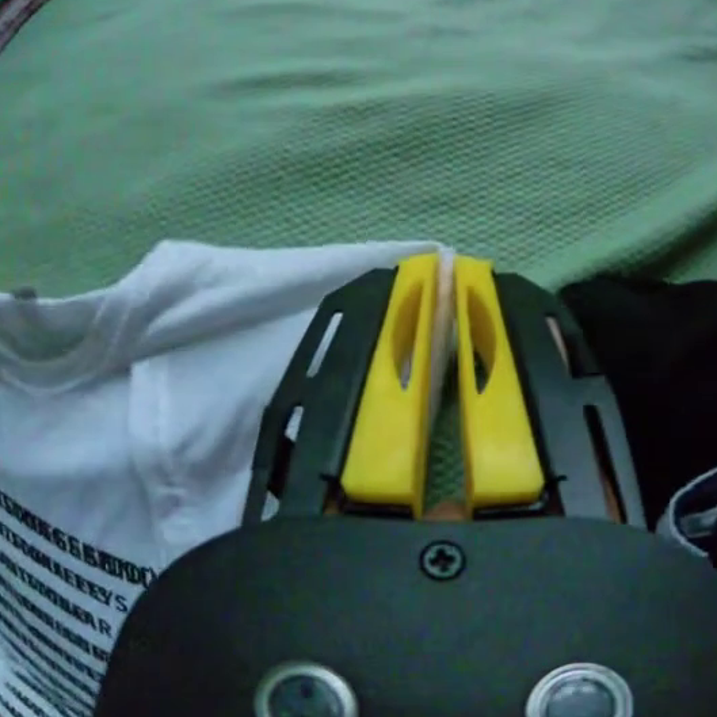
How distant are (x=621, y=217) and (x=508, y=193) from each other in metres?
0.094

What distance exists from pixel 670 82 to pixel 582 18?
0.506 ft

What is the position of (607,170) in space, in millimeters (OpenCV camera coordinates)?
(202, -152, 240)

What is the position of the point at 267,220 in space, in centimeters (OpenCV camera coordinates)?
(-6.8, -9.5, 26.0)

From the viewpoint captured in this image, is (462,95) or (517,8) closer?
(462,95)

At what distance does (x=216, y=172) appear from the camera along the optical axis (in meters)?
0.270

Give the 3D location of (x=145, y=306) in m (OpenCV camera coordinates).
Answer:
(-0.136, -0.026, 0.227)

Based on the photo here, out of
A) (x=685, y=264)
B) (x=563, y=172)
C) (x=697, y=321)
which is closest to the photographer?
(x=697, y=321)

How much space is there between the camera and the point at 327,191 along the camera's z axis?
26.0 cm

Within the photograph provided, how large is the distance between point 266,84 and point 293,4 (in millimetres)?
163

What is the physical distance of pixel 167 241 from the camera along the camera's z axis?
0.802 ft

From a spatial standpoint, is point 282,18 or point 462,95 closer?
point 462,95

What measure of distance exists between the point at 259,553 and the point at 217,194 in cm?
27.3

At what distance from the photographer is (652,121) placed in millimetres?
245

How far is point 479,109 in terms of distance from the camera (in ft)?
0.852

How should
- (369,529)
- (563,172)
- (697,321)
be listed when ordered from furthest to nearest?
(563,172) → (697,321) → (369,529)

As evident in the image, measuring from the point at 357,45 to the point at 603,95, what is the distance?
257 millimetres

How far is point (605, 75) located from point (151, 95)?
47.6cm

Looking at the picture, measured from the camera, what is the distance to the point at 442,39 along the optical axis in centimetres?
29.0

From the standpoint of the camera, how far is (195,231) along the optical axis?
262 mm

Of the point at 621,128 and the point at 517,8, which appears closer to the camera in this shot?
the point at 621,128

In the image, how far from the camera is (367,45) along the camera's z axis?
0.293m

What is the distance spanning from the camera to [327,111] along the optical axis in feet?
0.894
